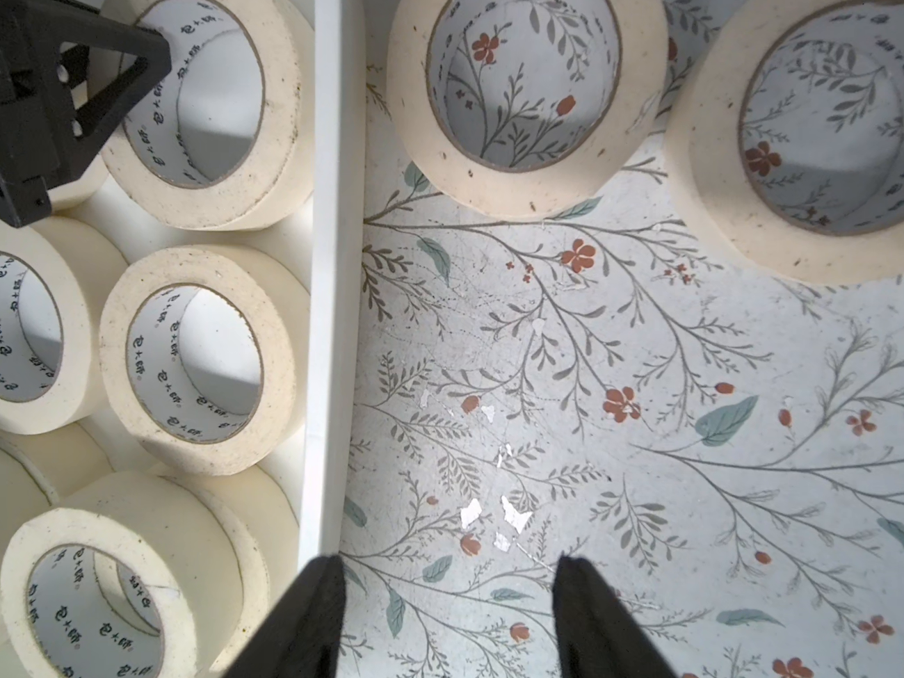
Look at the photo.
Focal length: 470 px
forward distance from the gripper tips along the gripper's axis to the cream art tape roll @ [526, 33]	19.7 cm
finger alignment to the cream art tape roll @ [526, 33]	3.2 cm to the right / 10.2 cm up
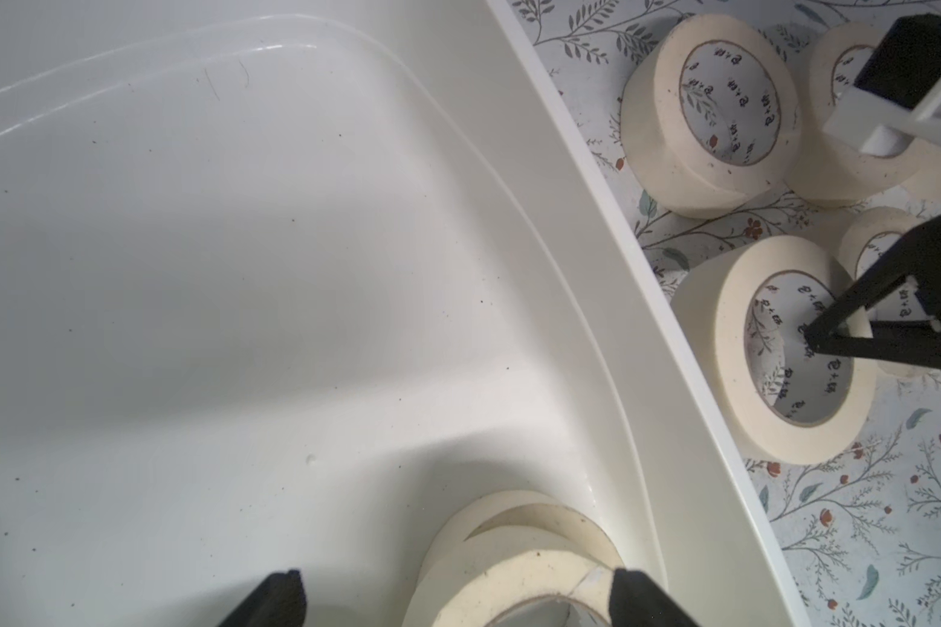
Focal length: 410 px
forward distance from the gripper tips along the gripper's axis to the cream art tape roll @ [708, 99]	29.6 cm
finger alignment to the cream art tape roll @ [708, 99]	19.4 cm to the right / 11.5 cm up
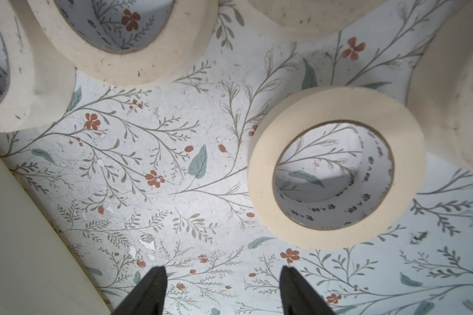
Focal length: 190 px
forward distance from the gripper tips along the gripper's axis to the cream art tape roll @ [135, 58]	7.7 cm
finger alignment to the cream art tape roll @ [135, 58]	6.0 cm to the left / 9.1 cm up
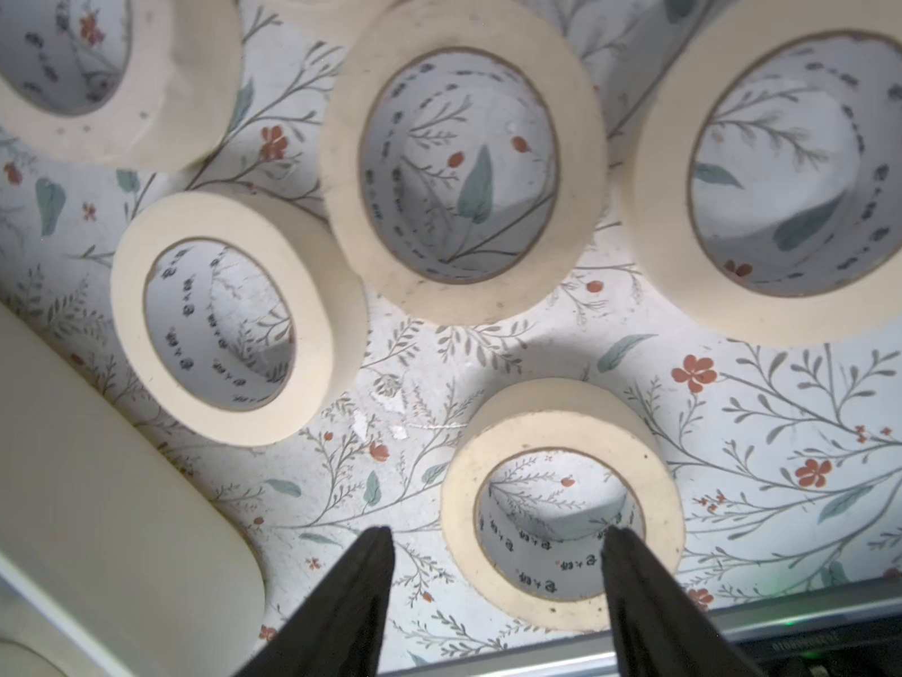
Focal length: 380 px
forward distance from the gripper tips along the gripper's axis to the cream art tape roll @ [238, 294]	14.1 cm
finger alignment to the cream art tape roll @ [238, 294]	15.5 cm to the left / 0.9 cm up
